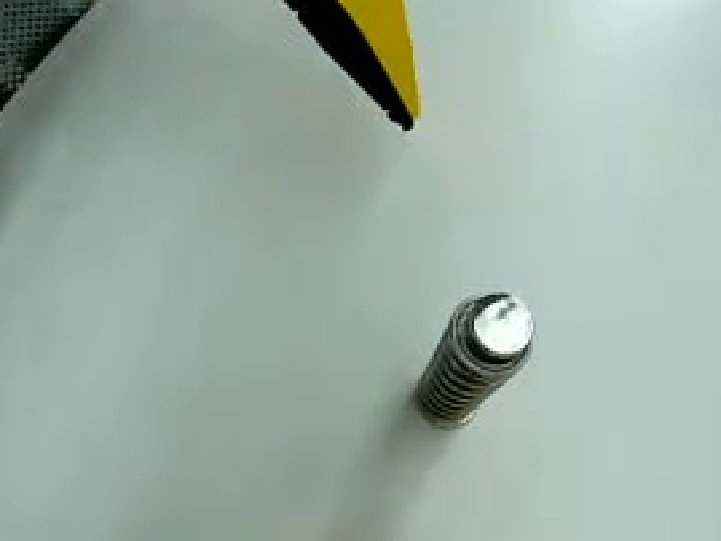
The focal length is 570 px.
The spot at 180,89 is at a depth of 20 cm.
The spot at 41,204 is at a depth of 18 cm.
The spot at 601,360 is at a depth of 16 cm.
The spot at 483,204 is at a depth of 18 cm.
